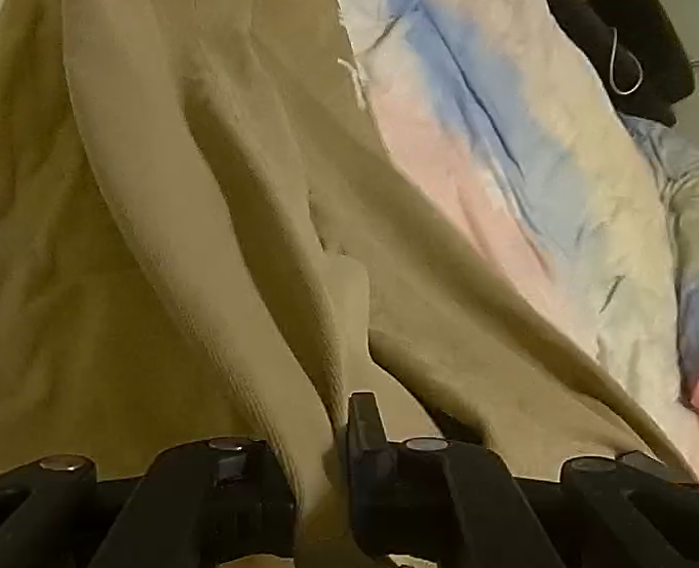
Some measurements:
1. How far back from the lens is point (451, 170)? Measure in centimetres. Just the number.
72.2
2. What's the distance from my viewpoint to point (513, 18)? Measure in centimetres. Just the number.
98.4
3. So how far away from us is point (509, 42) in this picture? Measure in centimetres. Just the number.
95.7
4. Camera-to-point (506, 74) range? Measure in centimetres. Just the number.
92.0
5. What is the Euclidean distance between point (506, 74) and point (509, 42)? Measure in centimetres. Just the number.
6.7
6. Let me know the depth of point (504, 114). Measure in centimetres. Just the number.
88.4
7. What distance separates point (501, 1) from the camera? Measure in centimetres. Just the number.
98.2
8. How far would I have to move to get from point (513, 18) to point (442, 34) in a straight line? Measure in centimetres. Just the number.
20.6
